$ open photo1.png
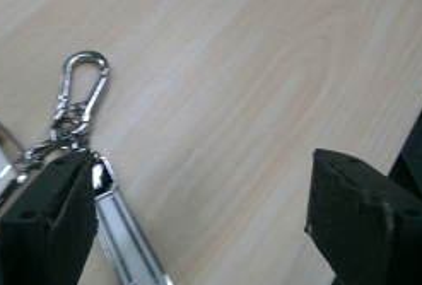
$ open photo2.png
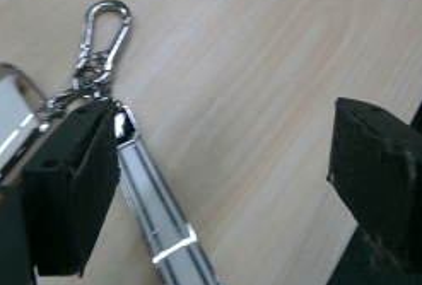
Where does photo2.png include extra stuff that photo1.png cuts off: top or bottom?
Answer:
bottom
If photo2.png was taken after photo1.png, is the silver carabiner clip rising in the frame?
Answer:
yes
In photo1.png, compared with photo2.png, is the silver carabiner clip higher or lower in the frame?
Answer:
lower
